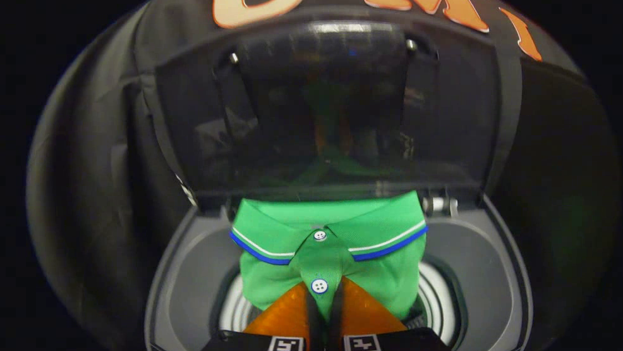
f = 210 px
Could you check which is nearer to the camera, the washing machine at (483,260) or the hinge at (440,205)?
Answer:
The washing machine
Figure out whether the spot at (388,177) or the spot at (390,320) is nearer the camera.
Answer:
The spot at (390,320)
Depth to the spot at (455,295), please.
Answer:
About 6.1 in
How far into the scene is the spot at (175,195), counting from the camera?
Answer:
About 27.1 in
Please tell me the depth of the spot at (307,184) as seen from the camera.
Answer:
About 9.2 in
